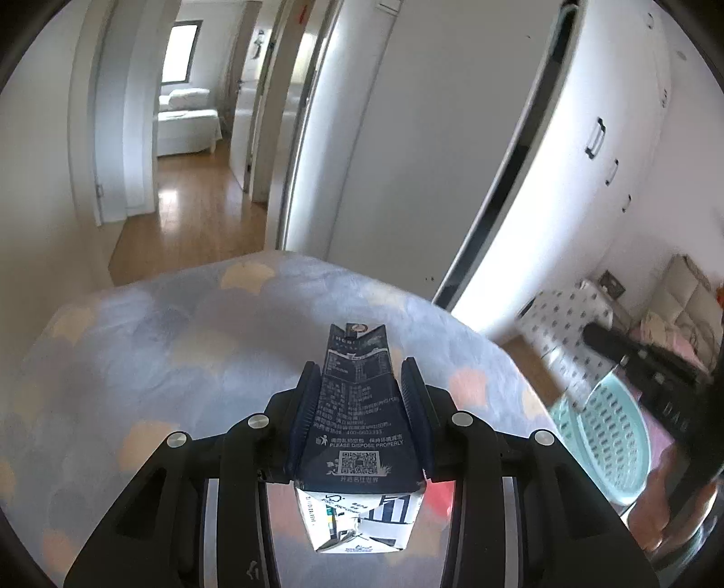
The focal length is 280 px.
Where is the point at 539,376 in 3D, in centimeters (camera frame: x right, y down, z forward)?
(104.0, 45.5, 134.6)

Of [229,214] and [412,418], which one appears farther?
[229,214]

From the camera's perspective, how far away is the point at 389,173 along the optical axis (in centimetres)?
73.5

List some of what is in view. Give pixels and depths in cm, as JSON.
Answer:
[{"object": "dark blue drink carton", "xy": [357, 407], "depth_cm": 9.9}]

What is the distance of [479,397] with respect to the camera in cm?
23.9

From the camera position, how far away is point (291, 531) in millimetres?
123

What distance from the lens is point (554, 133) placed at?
0.368 meters

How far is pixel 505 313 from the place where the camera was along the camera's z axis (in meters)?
0.999

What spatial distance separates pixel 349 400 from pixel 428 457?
0.136ft

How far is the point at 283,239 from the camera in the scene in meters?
1.014

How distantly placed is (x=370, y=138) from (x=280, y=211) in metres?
0.425

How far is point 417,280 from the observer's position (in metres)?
0.708

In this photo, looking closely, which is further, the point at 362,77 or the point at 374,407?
the point at 362,77

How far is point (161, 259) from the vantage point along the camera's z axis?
130.6cm

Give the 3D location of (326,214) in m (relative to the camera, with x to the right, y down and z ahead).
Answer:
(-0.135, -0.320, 1.017)

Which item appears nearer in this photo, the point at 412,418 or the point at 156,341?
the point at 412,418

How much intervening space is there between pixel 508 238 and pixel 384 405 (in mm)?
575

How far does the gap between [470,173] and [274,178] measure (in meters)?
0.806
